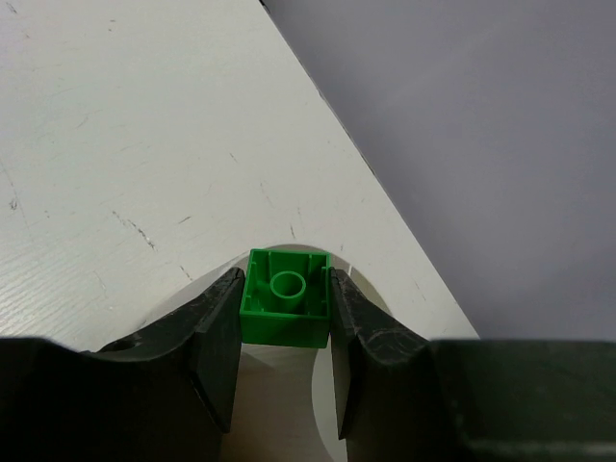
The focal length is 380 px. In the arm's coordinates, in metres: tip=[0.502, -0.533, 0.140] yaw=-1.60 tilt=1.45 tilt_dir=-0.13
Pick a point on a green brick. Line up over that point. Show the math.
Green brick: at (285, 310)
Going straight down, the gripper lands at: (287, 277)
Gap right in the picture ~ -0.003 m
Gap up in the picture ~ -0.014 m
Picture right, in the arm's axes = (cos(yaw), sin(yaw)) = (cos(-1.60), sin(-1.60)) = (-0.029, -1.000)
Picture up, in the arm's axes = (-sin(yaw), cos(yaw)) = (1.000, -0.029)
Move = gap right * picture right + gap up * picture up = -0.003 * (-0.029, -1.000) + (-0.014) * (1.000, -0.029) = (-0.014, 0.003) m
Target = tip + move = (0.502, -0.533) + (-0.014, 0.003) = (0.488, -0.530) m
Distance to move = sqrt((-0.014)**2 + 0.003**2) = 0.014 m
Lined up to begin with (within 0.02 m)? 0.014 < 0.02, so yes
